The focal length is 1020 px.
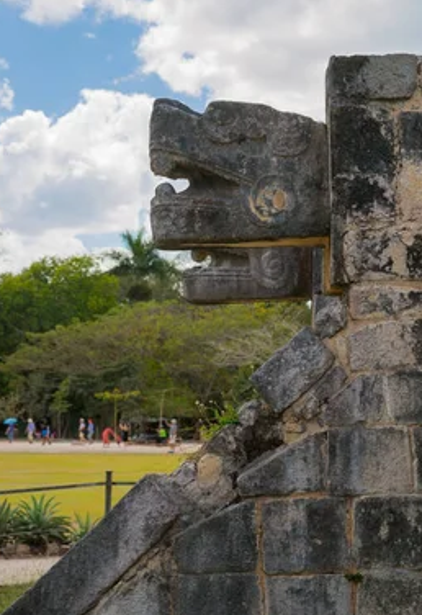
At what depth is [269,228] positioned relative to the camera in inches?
156

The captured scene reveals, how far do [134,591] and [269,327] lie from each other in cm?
1879

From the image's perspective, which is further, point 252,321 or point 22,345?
point 22,345

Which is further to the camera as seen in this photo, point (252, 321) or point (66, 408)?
point (66, 408)

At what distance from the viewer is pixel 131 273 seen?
186 feet

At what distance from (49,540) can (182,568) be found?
1029cm

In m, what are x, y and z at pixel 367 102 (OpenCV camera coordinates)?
(0.58, -0.76, 3.75)

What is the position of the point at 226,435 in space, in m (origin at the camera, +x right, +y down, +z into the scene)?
(0.06, 0.49, 3.91)

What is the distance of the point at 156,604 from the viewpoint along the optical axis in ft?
12.2

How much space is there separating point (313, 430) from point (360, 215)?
2.67 ft

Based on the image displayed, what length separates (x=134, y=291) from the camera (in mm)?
55766

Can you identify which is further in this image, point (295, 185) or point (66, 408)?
point (66, 408)

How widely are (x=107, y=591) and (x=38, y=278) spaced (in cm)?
5137

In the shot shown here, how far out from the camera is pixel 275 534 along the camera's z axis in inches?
144

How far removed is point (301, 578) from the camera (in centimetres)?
364

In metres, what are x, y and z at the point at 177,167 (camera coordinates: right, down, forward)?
(-0.13, -0.55, 4.02)

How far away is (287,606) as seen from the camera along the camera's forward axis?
3.63m

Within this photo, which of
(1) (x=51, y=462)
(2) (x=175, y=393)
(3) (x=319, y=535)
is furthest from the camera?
(2) (x=175, y=393)

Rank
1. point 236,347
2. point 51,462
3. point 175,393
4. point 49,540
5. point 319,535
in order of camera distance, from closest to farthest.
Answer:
point 319,535 < point 49,540 < point 236,347 < point 51,462 < point 175,393

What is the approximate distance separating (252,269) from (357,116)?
1033mm

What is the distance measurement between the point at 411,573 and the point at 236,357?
62.7ft

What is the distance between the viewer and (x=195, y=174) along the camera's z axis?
4.06 metres

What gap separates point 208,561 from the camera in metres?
3.69
